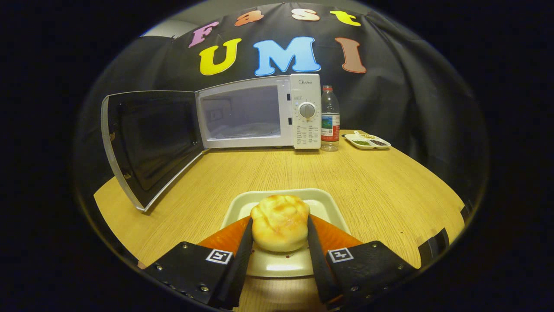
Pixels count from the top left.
Estimate the distance from the camera to the microwave at x=260, y=112.
A: 58.9 cm B: 28.0 cm C: 40.6 cm
=> C
When you look at this photo, can you tell me which of the two, the spot at x=259, y=100 or the spot at x=300, y=260, is positioned farther away from the camera that took it?
A: the spot at x=300, y=260 B: the spot at x=259, y=100
=> B
Which is closer: the spot at x=229, y=122, the wooden table at x=381, y=181?
A: the spot at x=229, y=122 B: the wooden table at x=381, y=181
=> B
In this image, is the spot at x=240, y=119 over 30 cm away from the camera?
A: Yes B: No
=> A
depth check: the spot at x=293, y=218 beyond the spot at x=266, y=122?
A: No B: Yes
=> A
Check whether the distance from the camera to the spot at x=181, y=126 exceeds 20 cm.
A: No B: Yes
=> B
